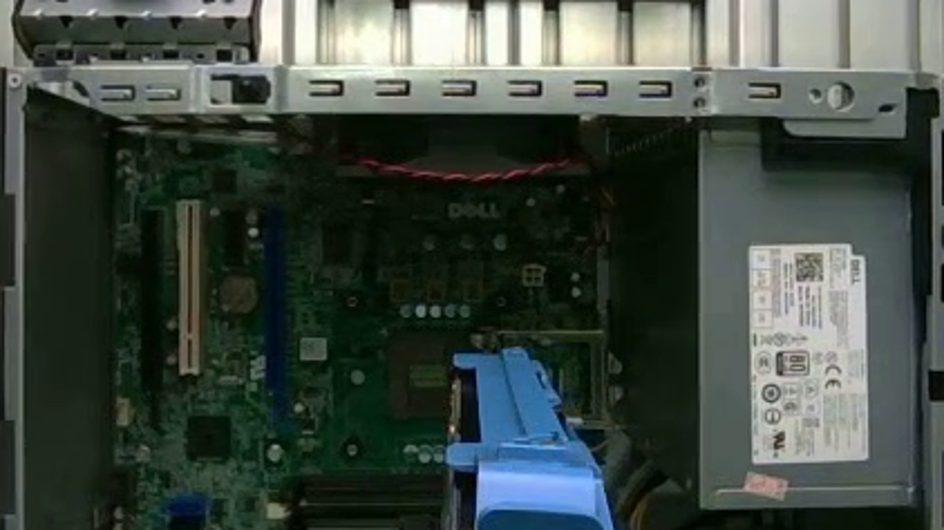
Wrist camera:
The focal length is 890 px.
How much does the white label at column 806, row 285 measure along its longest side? 7.7 centimetres.
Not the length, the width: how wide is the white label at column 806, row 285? 4.2 centimetres.
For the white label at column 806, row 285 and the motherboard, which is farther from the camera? The motherboard.
